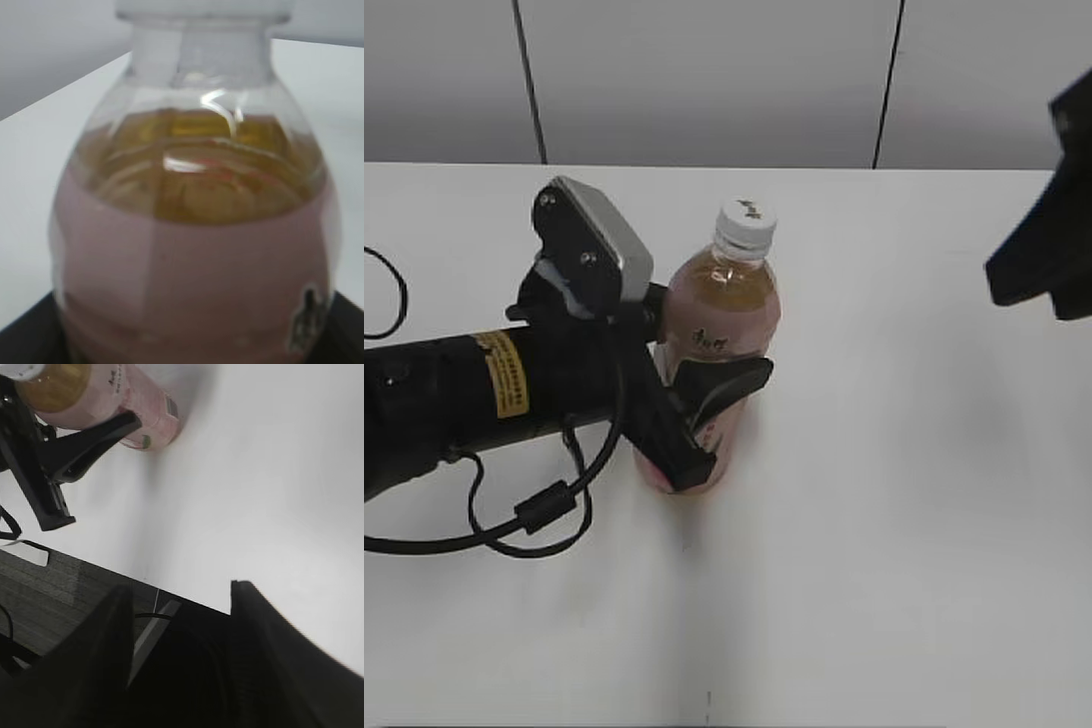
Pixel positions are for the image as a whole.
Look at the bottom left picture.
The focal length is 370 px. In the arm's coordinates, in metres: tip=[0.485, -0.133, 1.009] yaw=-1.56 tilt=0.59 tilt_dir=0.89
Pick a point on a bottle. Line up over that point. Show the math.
Bottle: at (124, 402)
Spot straight below the gripper: (298, 544)
Offset right in the image ≈ -0.100 m
Offset up in the image ≈ 0.107 m
Image right, in the arm's axes = (cos(yaw), sin(yaw)) = (cos(-1.56), sin(-1.56)) = (0.011, -1.000)
Image up, in the arm's axes = (-sin(yaw), cos(yaw)) = (1.000, 0.011)
Move = offset right · image right + offset up · image up = -0.100 · (0.011, -1.000) + 0.107 · (1.000, 0.011) = (0.106, 0.101) m
Target = tip + move = (0.485, -0.133) + (0.106, 0.101) = (0.591, -0.032) m
Length of the move = √(0.106² + 0.101²) = 0.146 m
Lined up to begin with (within 0.02 m)? 0.146 ≥ 0.02, so no
